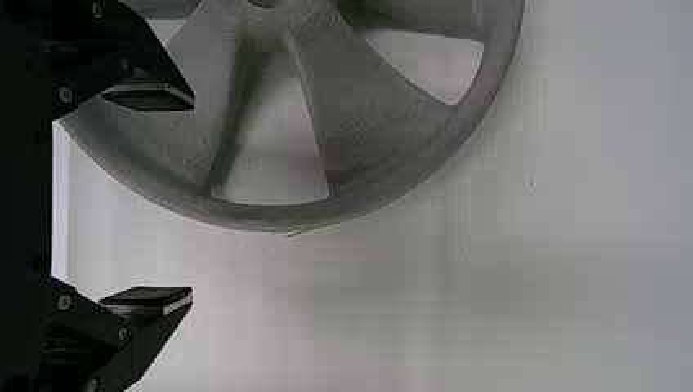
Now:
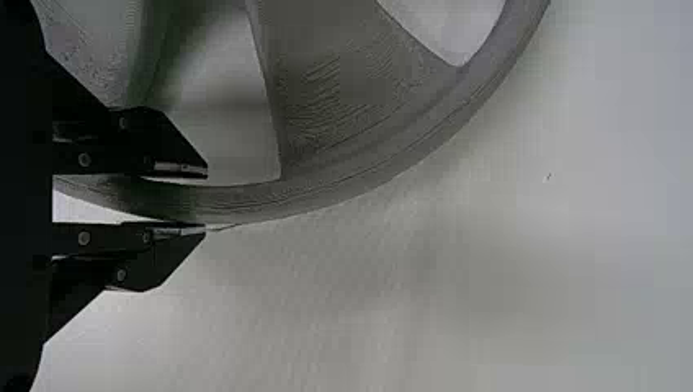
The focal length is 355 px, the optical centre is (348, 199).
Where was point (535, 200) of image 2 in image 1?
[522, 200]
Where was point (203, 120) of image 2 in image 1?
[268, 168]
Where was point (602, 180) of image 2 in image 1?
[572, 180]
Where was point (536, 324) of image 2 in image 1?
[536, 296]
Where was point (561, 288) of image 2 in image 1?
[552, 266]
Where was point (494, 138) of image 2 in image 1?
[485, 157]
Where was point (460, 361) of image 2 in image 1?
[480, 331]
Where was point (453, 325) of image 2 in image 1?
[471, 303]
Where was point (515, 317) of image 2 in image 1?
[519, 292]
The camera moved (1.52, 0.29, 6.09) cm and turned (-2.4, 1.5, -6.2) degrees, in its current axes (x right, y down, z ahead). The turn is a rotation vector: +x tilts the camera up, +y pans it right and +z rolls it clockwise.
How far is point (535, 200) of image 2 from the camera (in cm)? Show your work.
In image 1: (522, 200)
Lens distortion: small
Corrected for the turn = (522, 200) rotated by (2.4, -1.5, 6.2) degrees = (510, 203)
Shift in x = 510 − 535 = -25 px
Pixels from centre = 510 − 348 = 162 px
Depth = (focal length × move right − pixels from centre × move ahead) ÷ shift = (355 × 1.52 − 162 × 6.09) ÷ (-25) = (539.6 − 986.58) ÷ (-25) = -446.98 ÷ (-25) = 17.9 cm
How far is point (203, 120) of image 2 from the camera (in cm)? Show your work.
In image 1: (268, 168)
Lens distortion: small
Corrected for the turn = (268, 168) rotated by (2.4, -1.5, 6.2) degrees = (262, 144)
Shift in x = 262 − 203 = 59 px
Pixels from centre = 262 − 348 = -86 px
Depth = (focal length × move right − pixels from centre × move ahead) ÷ shift = (355 × 1.52 − (-86) × 6.09) ÷ 59 = (539.6 − (-523.74)) ÷ 59 = 1063.34 ÷ 59 = 18.0 cm
